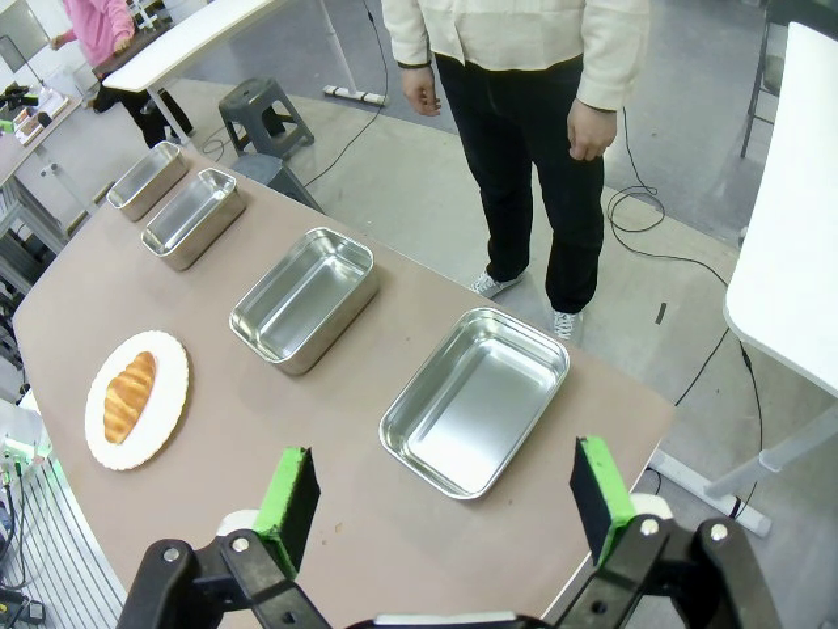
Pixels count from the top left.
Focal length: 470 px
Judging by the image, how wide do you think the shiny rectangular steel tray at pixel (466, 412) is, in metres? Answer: 0.130 metres
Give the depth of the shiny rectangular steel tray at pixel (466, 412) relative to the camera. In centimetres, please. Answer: 50.5 centimetres
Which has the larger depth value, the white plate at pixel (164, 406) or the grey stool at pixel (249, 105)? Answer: the grey stool
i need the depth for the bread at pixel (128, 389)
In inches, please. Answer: 23.0 inches
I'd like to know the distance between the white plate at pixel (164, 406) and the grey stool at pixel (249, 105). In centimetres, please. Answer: 181.6 centimetres
